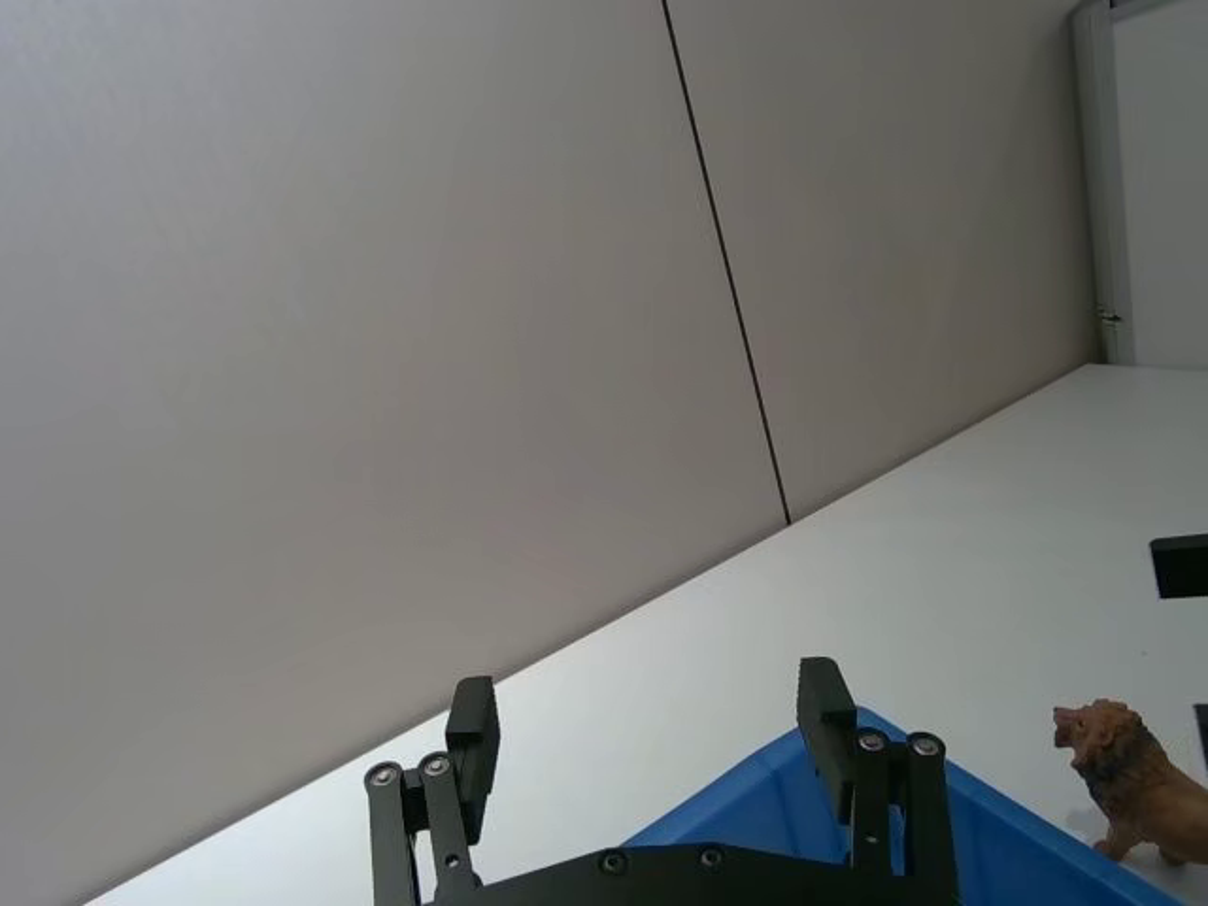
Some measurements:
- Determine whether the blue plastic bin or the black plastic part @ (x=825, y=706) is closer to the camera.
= black plastic part
